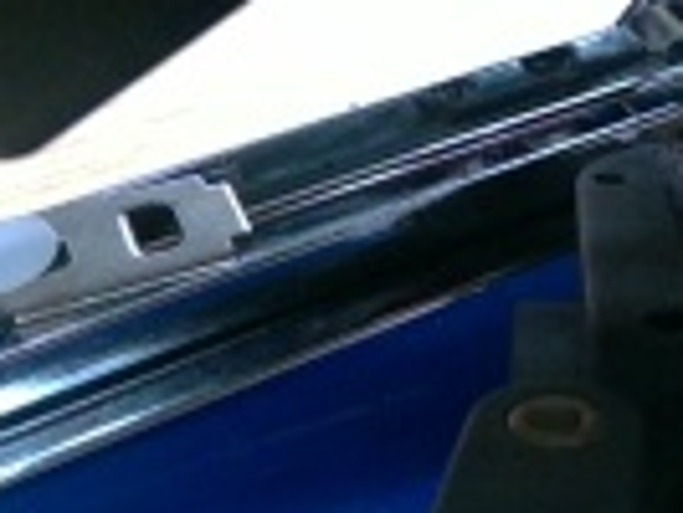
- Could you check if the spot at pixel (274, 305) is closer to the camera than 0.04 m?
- no
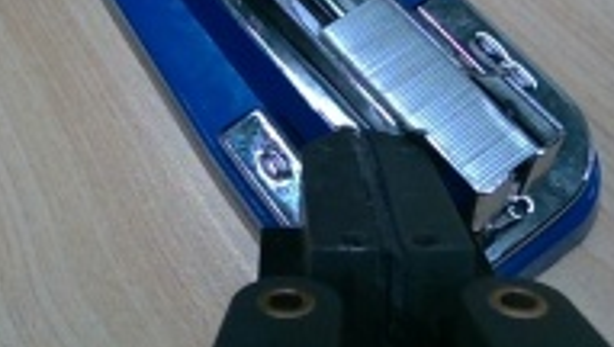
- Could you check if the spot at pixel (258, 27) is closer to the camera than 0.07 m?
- no
